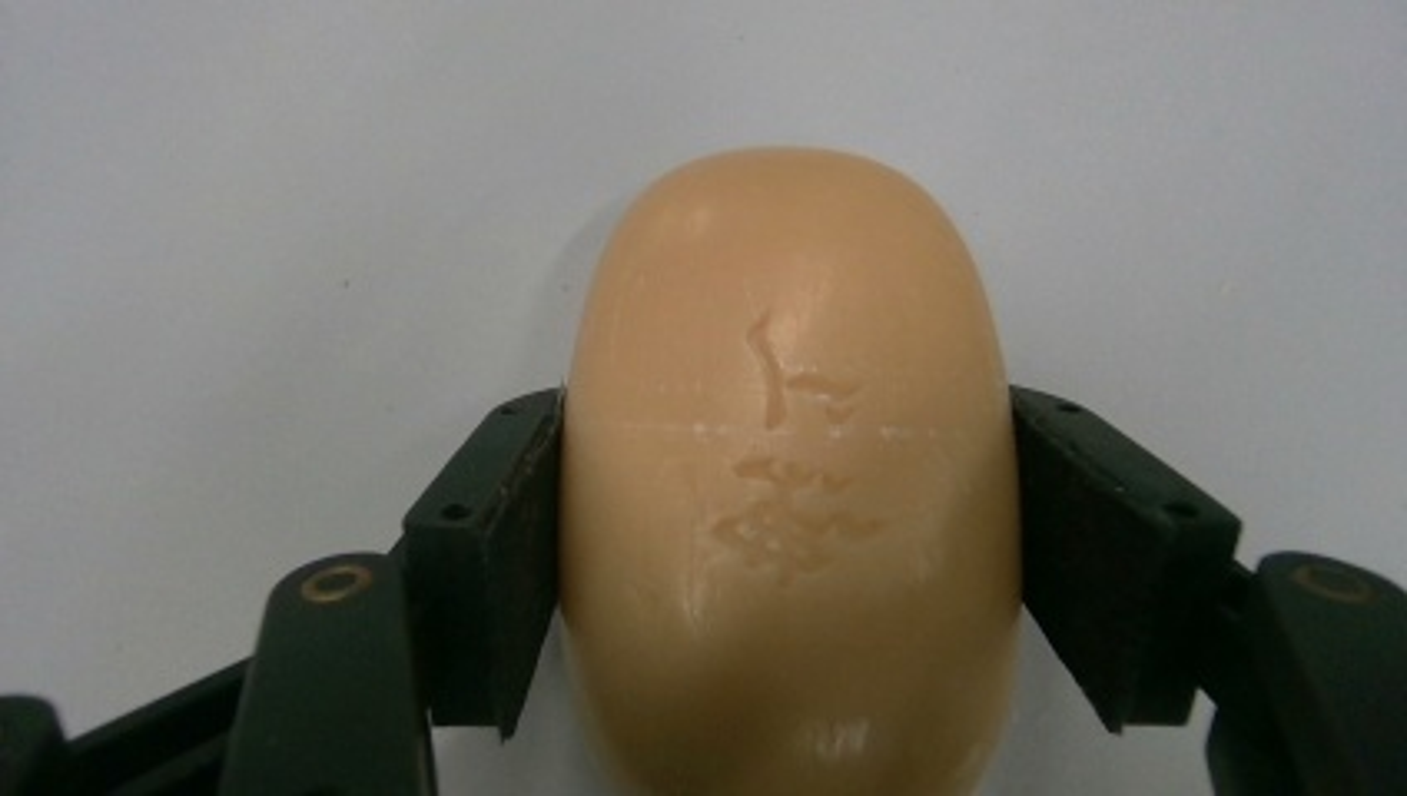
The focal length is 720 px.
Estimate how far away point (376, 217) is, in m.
0.12
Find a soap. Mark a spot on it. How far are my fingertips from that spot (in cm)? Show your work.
Where the fingertips would meet: at (765, 446), depth ~ 11.4 cm
Soap: at (794, 542), depth ~ 7.3 cm
Forward = object depth - fingertip depth = 7.3 - 11.4 = -4.1 cm
Right of the fingertips ~ 0.0 cm
Down from the fingertips ~ 0.7 cm
Total distance = sqrt(forward**2 + right**2 + down**2) = sqrt((-4.1)**2 + 0.0**2 + 0.7**2) = 4.2 cm
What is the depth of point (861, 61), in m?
0.12
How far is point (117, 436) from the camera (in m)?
0.11
